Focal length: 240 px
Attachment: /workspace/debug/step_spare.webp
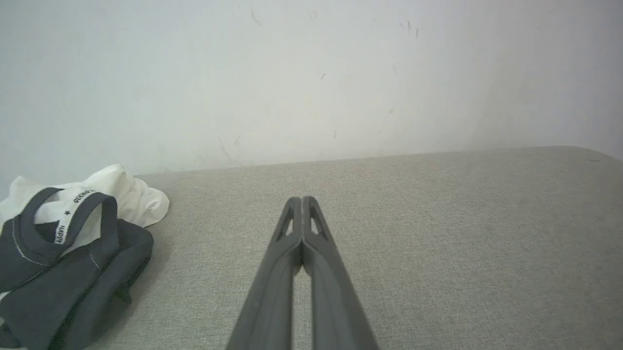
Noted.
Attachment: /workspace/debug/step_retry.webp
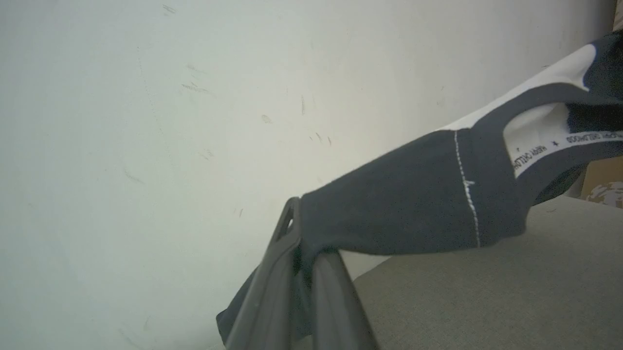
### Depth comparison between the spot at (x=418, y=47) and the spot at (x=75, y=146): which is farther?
The spot at (x=418, y=47).

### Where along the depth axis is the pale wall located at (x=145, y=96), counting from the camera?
301 mm.

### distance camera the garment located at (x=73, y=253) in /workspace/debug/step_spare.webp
208 mm.

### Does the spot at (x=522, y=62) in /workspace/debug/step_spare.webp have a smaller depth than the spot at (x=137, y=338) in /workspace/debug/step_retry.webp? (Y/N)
N.

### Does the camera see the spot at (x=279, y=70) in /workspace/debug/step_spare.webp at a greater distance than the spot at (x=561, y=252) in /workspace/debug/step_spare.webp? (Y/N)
Y.

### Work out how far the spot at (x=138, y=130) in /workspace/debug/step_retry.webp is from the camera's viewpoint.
307 mm.

